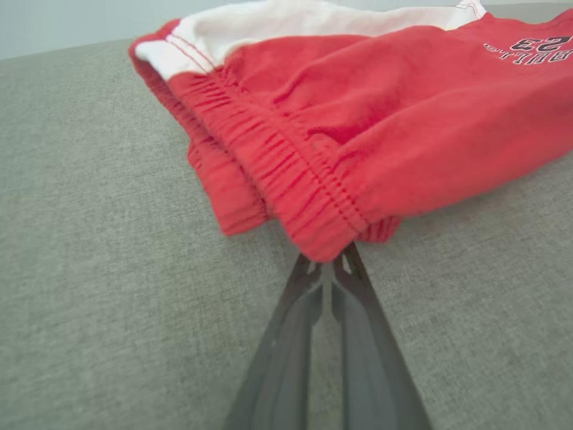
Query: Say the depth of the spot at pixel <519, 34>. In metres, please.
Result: I'd estimate 0.195m.
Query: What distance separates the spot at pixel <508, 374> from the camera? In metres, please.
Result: Around 0.088m.
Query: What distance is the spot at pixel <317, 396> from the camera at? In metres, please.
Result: Roughly 0.088m from the viewpoint.
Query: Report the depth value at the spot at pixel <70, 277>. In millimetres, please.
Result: 112mm, roughly.
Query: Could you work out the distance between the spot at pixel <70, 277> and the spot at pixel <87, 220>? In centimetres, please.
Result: Close to 2.4cm.
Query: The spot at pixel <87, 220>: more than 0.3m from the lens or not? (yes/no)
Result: no
